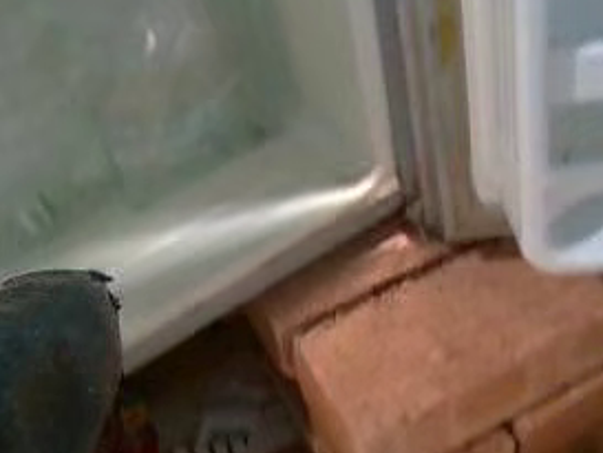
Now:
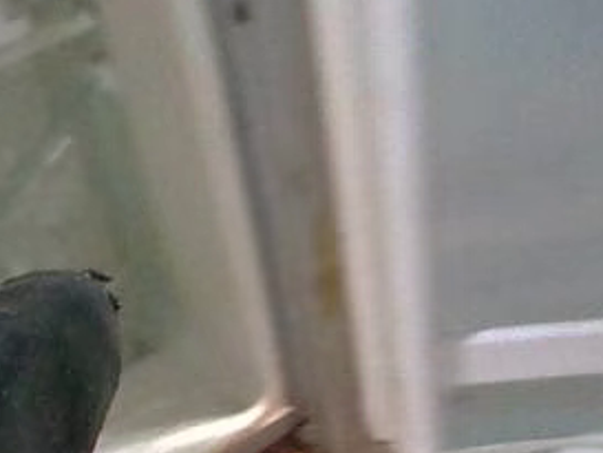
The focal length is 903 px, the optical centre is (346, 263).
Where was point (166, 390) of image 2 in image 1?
[284, 166]
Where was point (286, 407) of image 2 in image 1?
[395, 183]
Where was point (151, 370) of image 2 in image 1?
[267, 153]
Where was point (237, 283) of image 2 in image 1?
[356, 48]
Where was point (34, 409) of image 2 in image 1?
on the gripper
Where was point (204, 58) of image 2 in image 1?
out of view
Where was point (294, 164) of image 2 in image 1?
out of view
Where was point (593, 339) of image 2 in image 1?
out of view
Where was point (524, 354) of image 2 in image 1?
out of view
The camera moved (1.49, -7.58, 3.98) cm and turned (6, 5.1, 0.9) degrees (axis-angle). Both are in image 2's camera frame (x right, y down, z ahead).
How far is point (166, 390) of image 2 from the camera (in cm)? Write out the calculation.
Match in image 1: (284, 166)
Lens distortion: small
Without the rotation = (284, 166) rotated by (-6, -5.1, -0.9) degrees = (202, 262)
Disparity in y = 262 − 390 = -128 px
Pixels from centre = 262 − 263 = -1 px
Depth = (focal length × move down − pixels from centre × move ahead) / disparity = (903 × (-7.58) − (-1) × 3.98) / (-128) = (-6844.74 − (-3.98)) / (-128) = -6840.76 / (-128) = 53.4 cm
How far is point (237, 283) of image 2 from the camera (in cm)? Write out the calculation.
Match in image 1: (356, 48)
Lens distortion: small
Without the rotation = (356, 48) rotated by (-6, -5.1, -0.9) degrees = (273, 146)
Disparity in y = 146 − 283 = -137 px
Pixels from centre = 146 − 263 = -117 px
Depth = (focal length × move down − pixels from centre × move ahead) / disparity = (903 × (-7.58) − (-117) × 3.98) / (-137) = (-6844.74 − (-465.66)) / (-137) = -6379.08 / (-137) = 46.6 cm
